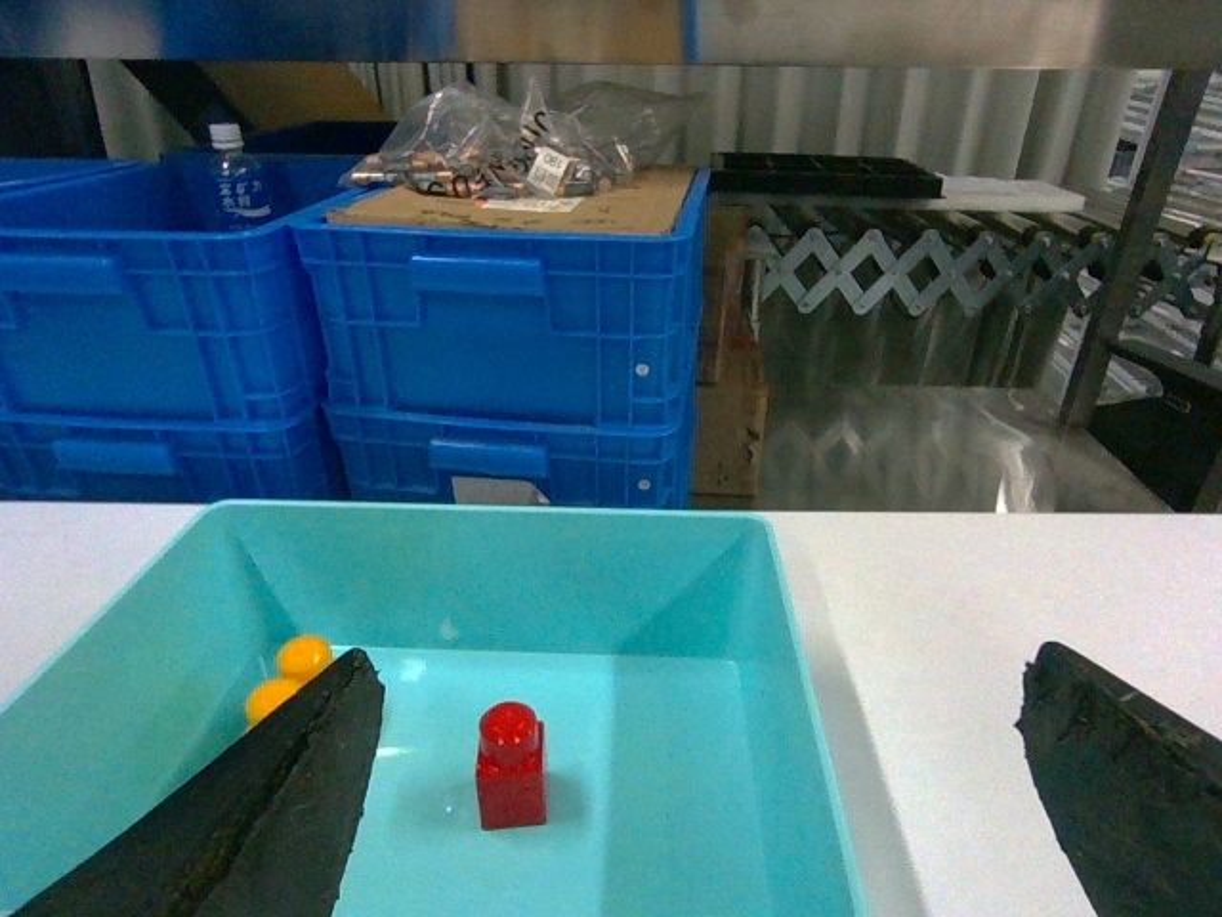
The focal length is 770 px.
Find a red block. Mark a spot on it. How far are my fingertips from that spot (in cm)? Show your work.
Where the fingertips would meet: pixel (689, 652), depth ≈ 10.1 cm
Red block: pixel (510, 770), depth ≈ 34.6 cm
Ahead = object depth - fingertip depth = 34.6 - 10.1 = 24.5 cm
Right of the fingertips ≈ -5.8 cm
Down from the fingertips ≈ 10.9 cm
Straight-line distance = √(ahead² + right² + down²) = √(24.5² + (-5.8)² + 10.9²) = 27.4 cm
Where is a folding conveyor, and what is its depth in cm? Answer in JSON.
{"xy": [898, 268], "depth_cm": 147.3}
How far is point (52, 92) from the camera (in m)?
1.19
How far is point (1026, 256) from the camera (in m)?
1.46
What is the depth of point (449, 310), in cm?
61.6
